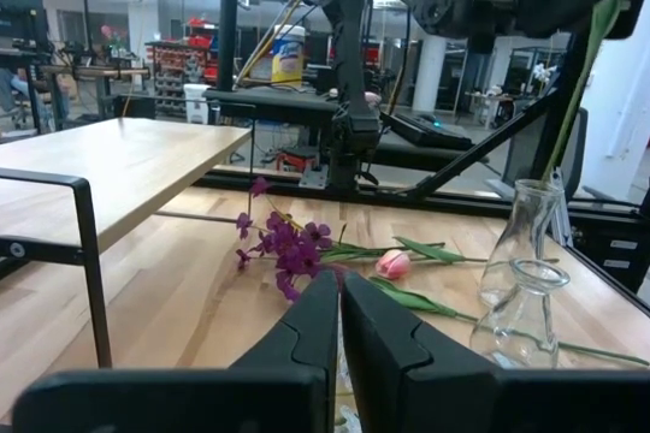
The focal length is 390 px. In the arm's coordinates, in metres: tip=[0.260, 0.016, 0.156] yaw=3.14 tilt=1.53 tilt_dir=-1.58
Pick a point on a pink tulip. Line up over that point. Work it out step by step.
Pink tulip: pixel (393, 265)
Where the gripper would land: below the image
Gap right in the image: about 0.111 m
Gap up in the image: about 0.328 m
Image right, in the arm's axes = (cos(yaw), sin(yaw)) = (cos(3.14), sin(3.14)) = (-1.000, 0.002)
Image up, in the arm's axes = (-sin(yaw), cos(yaw)) = (-0.002, -1.000)
Move = gap right * image right + gap up * image up = 0.111 * (-1.000, 0.002) + 0.328 * (-0.002, -1.000) = (-0.112, -0.328) m
New position = tip + move = (0.260, 0.016) + (-0.112, -0.328) = (0.148, -0.312) m
Length of the move = sqrt((-0.112)^2 + (-0.328)^2) = 0.347 m
Lined up to begin with (within 0.02 m)? 0.347 >= 0.02, so no
